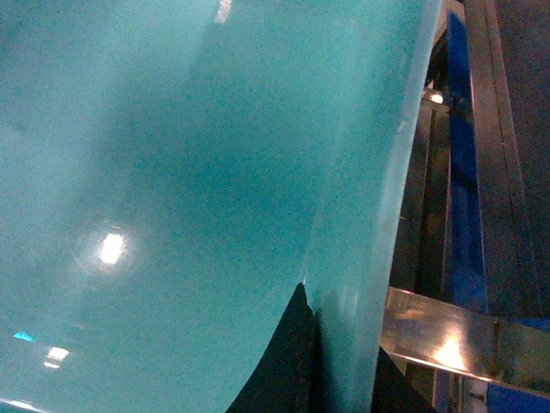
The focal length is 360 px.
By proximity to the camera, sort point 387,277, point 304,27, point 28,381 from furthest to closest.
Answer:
point 304,27 > point 28,381 > point 387,277

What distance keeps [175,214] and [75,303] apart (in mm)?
57

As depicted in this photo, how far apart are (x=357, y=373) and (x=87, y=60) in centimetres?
19.7

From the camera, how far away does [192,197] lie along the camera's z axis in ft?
0.554

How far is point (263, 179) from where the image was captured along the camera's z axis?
0.557 ft

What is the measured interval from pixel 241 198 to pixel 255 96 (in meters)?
0.054

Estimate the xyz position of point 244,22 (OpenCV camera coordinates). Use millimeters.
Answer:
(-16, -97, 191)

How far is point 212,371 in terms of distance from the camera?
5.80 inches

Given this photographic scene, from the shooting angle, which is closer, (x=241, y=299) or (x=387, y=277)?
(x=387, y=277)

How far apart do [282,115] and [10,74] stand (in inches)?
5.54

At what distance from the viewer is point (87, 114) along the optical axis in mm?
181

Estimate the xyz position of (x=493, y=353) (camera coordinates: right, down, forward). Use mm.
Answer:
(129, 87, 209)

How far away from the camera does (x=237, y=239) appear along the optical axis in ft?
0.534

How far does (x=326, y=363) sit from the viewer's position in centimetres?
8.0

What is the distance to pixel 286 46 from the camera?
0.187 meters

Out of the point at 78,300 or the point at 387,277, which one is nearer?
the point at 387,277

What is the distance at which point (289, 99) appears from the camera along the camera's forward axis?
0.180 metres

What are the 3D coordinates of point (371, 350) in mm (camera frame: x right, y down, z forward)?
(18, 27, 68)

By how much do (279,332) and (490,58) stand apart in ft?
1.347

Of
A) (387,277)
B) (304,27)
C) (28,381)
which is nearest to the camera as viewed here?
(387,277)

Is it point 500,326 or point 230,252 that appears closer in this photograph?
point 230,252

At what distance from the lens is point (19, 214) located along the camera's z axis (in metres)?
0.167

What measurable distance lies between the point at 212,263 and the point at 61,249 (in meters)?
0.069
